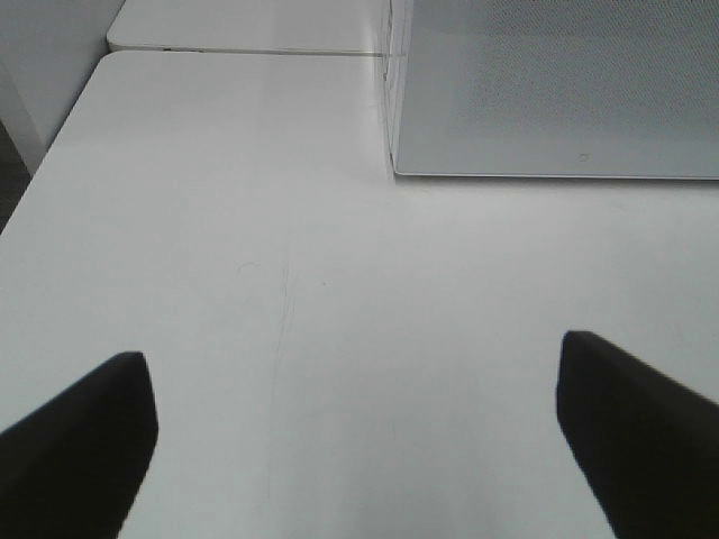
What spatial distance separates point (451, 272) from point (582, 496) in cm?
18.9

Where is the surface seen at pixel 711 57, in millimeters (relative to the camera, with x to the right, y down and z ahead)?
(278, -147, 438)

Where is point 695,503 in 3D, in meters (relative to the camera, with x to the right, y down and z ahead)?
(0.047, 0.036, 0.078)

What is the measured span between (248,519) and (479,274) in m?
0.254

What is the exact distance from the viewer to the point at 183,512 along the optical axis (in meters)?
0.335

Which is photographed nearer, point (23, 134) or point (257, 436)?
point (257, 436)

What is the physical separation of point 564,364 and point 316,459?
0.897 feet

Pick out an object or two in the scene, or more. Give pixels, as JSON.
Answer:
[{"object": "dark strip", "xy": [7, 185]}]

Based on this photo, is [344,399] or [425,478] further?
[344,399]

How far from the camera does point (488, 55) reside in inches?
17.11

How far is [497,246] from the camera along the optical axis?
0.486 meters

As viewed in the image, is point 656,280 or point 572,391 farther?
point 656,280

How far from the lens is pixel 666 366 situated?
0.410m

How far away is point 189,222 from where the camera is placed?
498mm

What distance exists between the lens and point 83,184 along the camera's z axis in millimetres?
528

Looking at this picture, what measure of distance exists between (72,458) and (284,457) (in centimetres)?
28.8

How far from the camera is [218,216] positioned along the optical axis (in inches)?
19.87

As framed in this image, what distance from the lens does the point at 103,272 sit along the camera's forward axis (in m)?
0.457
